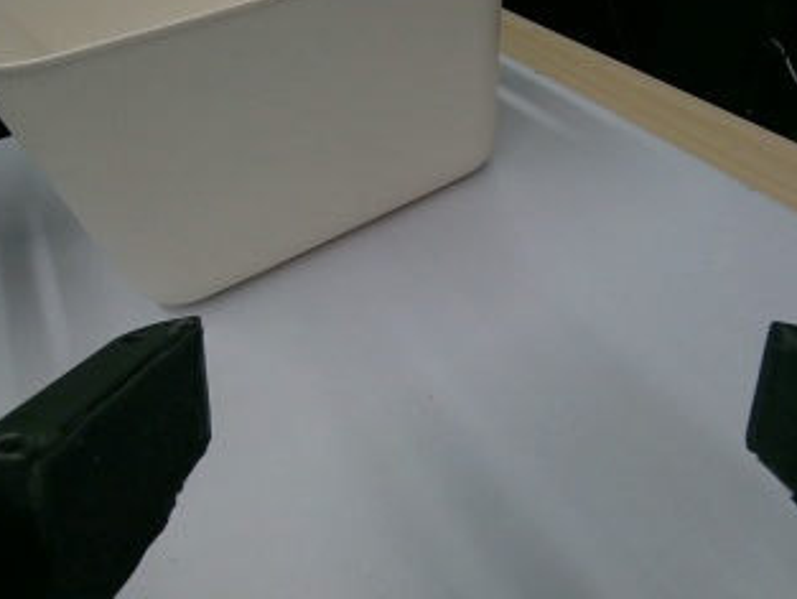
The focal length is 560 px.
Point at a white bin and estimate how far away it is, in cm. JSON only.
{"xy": [232, 118], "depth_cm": 24.6}
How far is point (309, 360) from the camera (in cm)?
28.1
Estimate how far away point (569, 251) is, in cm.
31.9
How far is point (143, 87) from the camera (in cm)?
21.7
